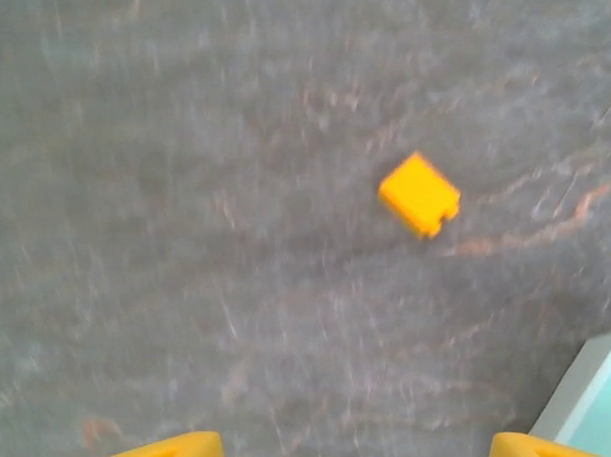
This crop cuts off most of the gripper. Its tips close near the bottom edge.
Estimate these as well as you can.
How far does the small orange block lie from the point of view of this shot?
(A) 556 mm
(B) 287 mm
B
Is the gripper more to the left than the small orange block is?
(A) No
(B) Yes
B
